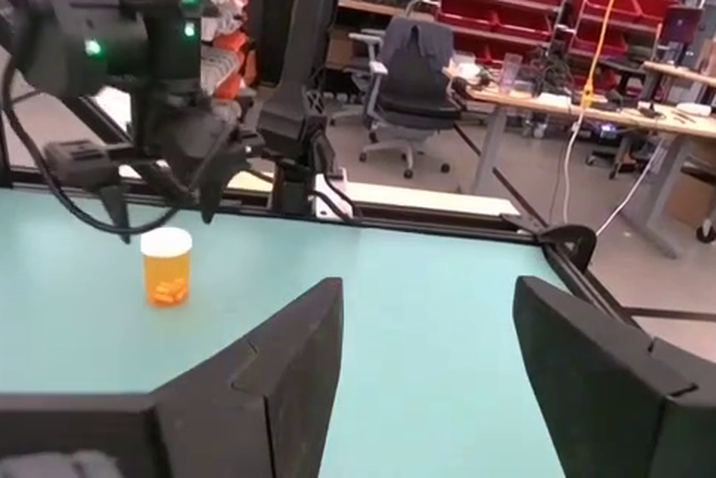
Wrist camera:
- Tell me the distance from the viewpoint to the orange bottle at pixel column 167, row 265. Report lengths in centimeters.
- 45.1 cm from the camera.
- Next: overall length of the orange bottle at pixel column 167, row 265. Report lengths in centimeters.
- 7.6 cm.
